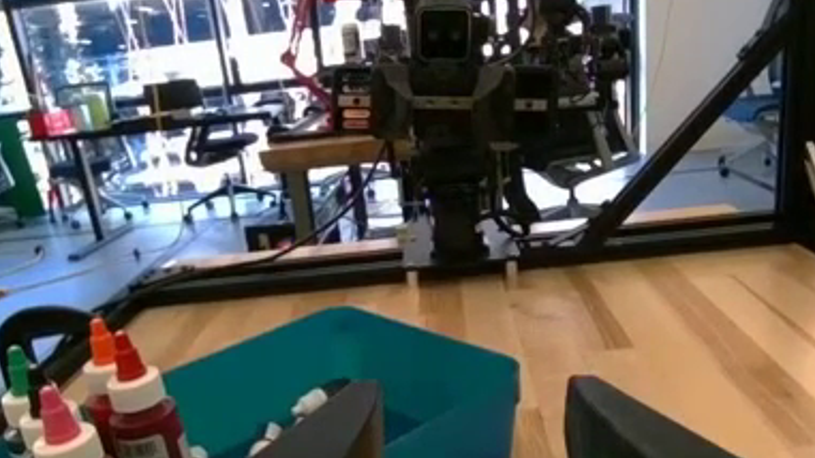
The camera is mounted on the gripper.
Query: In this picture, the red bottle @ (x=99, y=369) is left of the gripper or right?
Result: It's left for the red bottle @ (x=99, y=369).
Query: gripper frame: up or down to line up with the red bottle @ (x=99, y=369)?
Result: Move the gripper down.
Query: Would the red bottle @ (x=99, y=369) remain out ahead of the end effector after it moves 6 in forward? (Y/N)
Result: Y
